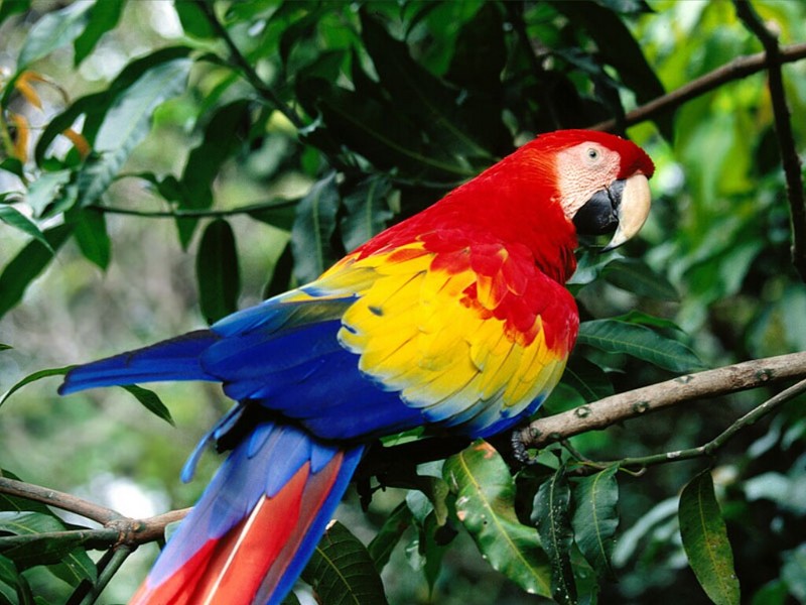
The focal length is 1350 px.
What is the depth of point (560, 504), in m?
1.053
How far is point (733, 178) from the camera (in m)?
1.946
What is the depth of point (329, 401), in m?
1.059
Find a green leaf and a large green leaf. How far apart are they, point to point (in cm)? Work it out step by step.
Green leaf: at (103, 99), depth ≈ 147.7 cm
Large green leaf: at (497, 516), depth ≈ 98.9 cm
Gap in the image plane ≈ 54.8 cm
Depth gap = 147.7 - 98.9 = 48.8 cm
Straight-line distance = √(gap in the image plane² + depth gap²) = √(54.8² + 48.8²) = 73.4 cm
